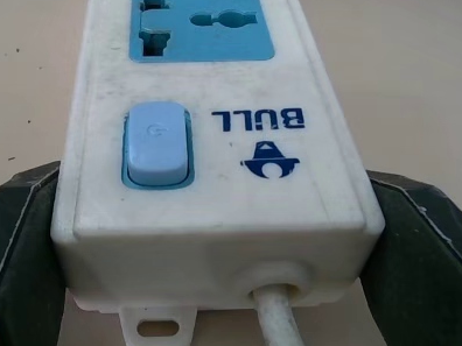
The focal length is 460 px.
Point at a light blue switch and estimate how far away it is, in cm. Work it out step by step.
Pixel: (158, 143)
Endpoints: (125, 143), (187, 143)
Span in pixels = 187 − 125 = 62 px
True span ≈ 1.1 cm
Distance from the camera = focal length × true span ÷ span in pixels = 460 × 1.1 ÷ 62 = 8.2 cm
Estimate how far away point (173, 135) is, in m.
0.079
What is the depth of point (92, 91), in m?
0.092
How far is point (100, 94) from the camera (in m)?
0.091
